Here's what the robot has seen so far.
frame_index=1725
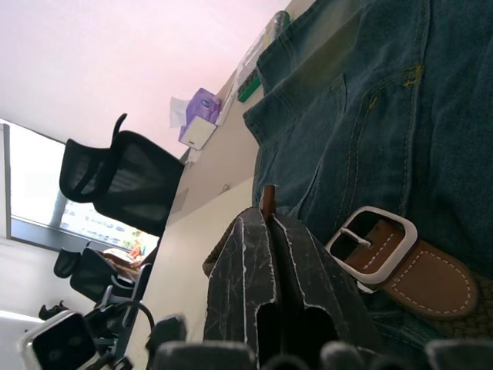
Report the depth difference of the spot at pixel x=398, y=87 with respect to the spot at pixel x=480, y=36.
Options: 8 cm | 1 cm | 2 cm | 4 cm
4 cm

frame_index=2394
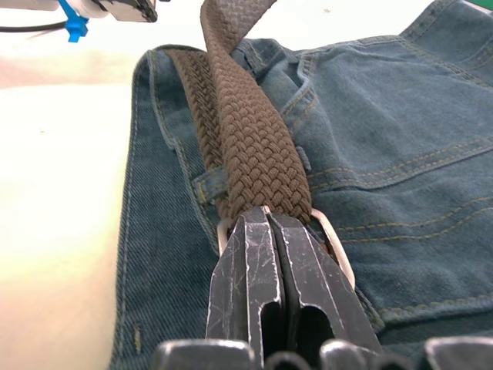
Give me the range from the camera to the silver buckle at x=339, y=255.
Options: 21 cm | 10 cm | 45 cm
10 cm

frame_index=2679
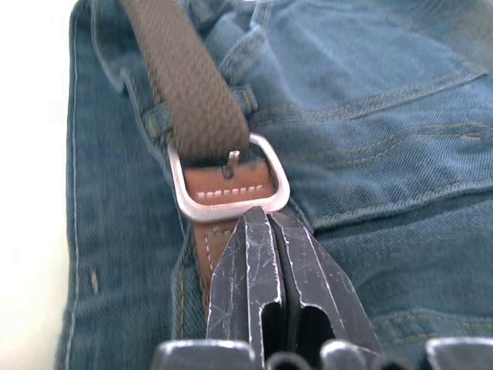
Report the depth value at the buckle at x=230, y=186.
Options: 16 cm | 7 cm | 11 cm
11 cm

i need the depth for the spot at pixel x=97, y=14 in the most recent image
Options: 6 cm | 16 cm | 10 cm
16 cm

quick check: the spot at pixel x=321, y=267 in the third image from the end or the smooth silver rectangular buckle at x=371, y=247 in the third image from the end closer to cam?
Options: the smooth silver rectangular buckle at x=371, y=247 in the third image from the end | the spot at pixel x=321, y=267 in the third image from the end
the spot at pixel x=321, y=267 in the third image from the end

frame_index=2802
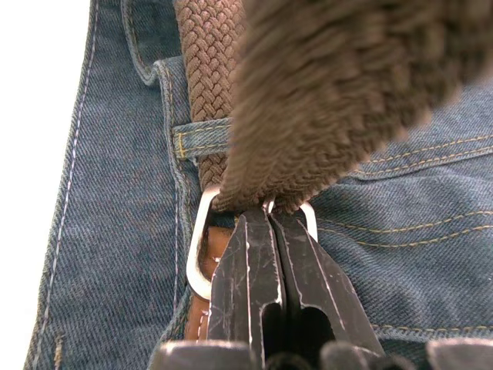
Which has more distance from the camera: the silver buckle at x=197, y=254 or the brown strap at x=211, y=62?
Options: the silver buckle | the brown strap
the brown strap

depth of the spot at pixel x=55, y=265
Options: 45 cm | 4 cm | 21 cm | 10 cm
10 cm

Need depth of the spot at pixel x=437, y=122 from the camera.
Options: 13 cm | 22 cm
13 cm

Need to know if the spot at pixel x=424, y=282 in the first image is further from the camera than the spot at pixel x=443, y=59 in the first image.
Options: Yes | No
No

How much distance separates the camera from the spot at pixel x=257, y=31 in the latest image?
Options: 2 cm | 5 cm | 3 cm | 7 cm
5 cm

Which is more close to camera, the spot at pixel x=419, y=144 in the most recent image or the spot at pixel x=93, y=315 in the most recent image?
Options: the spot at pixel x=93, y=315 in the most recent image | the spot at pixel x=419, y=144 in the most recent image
the spot at pixel x=93, y=315 in the most recent image

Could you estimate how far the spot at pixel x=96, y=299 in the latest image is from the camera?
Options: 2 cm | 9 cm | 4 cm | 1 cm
9 cm

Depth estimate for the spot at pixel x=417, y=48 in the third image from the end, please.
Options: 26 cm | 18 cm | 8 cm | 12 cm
26 cm

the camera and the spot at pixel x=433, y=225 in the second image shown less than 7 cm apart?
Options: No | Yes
No

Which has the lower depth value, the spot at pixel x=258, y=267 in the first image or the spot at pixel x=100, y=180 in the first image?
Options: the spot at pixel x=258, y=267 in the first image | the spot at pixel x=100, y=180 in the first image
the spot at pixel x=258, y=267 in the first image

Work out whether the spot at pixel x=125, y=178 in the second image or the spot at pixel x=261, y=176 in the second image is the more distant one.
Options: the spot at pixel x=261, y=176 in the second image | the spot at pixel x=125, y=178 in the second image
the spot at pixel x=125, y=178 in the second image

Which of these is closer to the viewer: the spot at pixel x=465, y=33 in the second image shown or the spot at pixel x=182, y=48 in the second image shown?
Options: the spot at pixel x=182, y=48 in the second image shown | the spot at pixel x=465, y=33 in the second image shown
the spot at pixel x=182, y=48 in the second image shown

